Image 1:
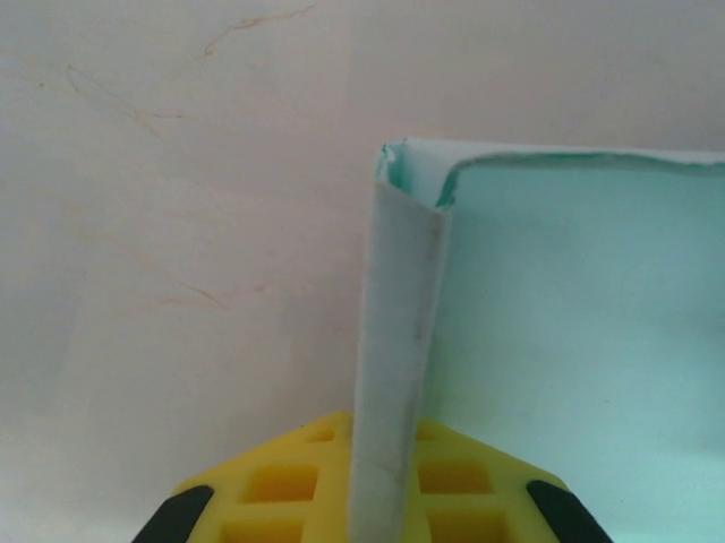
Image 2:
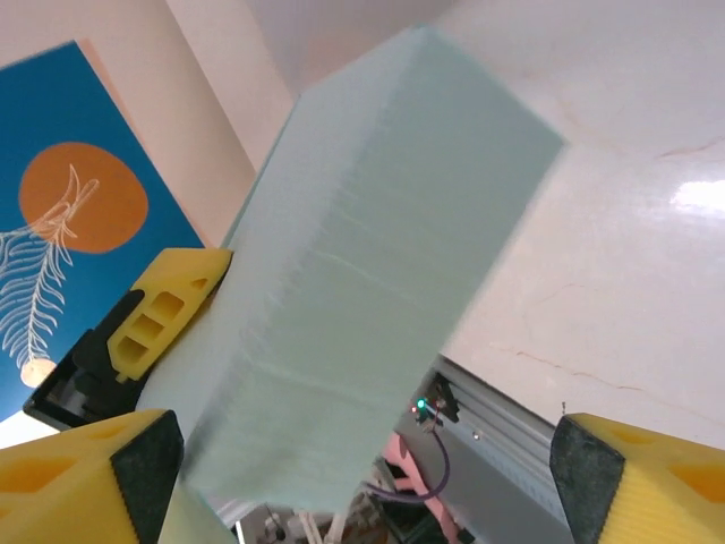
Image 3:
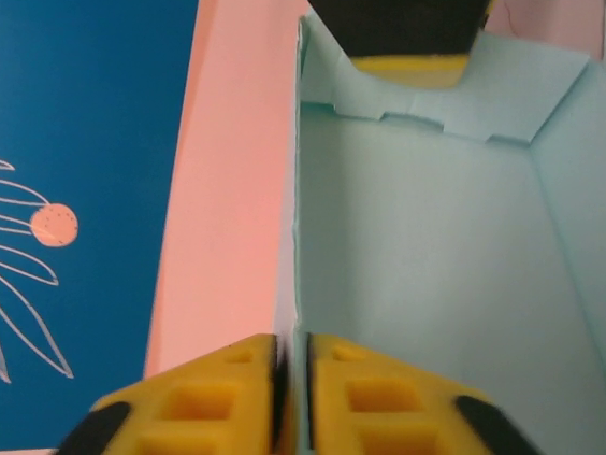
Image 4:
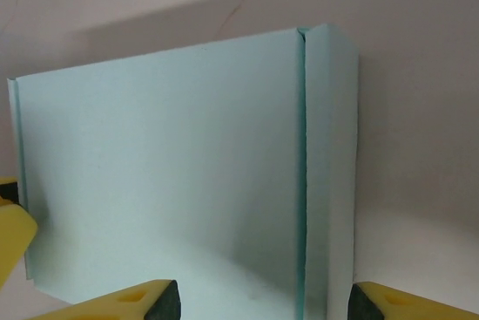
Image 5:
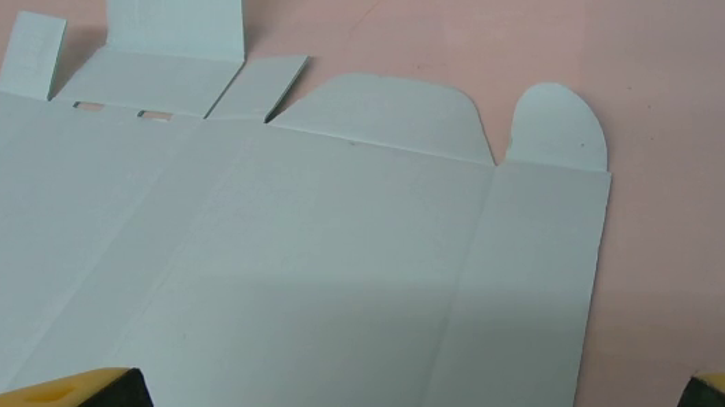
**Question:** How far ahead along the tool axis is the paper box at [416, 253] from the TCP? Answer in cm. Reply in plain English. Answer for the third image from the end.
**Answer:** 6.7 cm more.

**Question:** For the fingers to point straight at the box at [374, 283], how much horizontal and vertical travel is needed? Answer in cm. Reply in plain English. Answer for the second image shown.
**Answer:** Just 0.1 cm right and 3.1 cm up.

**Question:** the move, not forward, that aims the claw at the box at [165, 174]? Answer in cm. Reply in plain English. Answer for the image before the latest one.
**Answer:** Adjust 3.4 cm left and 2.0 cm up.

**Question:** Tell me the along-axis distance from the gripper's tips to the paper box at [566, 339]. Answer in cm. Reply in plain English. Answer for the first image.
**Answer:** Estimated 2.7 cm.

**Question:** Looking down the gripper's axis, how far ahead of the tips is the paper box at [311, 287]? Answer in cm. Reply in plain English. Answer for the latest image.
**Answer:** Roughly 8.5 cm.

